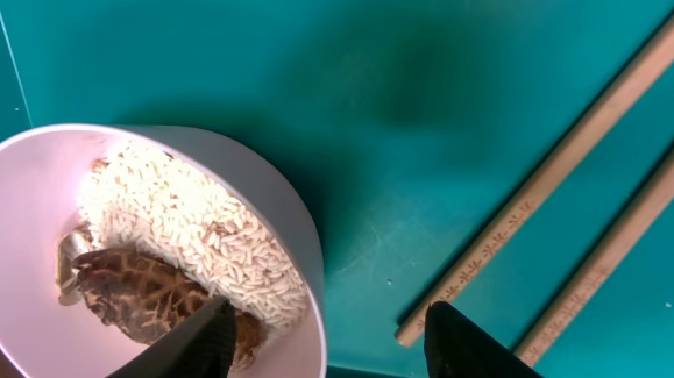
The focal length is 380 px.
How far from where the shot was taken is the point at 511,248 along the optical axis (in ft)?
0.431

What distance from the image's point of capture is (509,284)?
0.447 ft

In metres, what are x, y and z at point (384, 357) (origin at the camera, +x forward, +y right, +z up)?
(0.160, 0.020, -0.071)

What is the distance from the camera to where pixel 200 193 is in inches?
5.14

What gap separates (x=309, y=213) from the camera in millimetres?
140

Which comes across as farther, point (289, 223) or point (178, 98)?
point (178, 98)

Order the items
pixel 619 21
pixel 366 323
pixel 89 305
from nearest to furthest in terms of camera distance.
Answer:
pixel 619 21 → pixel 89 305 → pixel 366 323

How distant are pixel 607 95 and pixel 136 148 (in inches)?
5.88

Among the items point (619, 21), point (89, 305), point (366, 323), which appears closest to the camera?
point (619, 21)

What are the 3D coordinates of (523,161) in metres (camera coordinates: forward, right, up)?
(0.120, 0.059, 0.009)

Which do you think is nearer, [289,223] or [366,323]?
[289,223]

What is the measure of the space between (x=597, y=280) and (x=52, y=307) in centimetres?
19.3

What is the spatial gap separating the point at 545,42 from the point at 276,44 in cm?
8.0

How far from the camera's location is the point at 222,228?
13.2cm

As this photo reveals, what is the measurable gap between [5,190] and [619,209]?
0.191 metres

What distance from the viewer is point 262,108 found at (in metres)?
0.130

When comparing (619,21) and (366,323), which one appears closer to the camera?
(619,21)

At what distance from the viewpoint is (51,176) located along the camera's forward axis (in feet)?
0.407

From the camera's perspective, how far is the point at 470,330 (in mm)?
76

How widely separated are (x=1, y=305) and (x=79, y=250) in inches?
1.06

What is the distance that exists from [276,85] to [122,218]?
7.3 centimetres

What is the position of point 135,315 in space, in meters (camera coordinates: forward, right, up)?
(0.124, -0.066, -0.042)

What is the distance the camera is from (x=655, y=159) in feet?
0.370
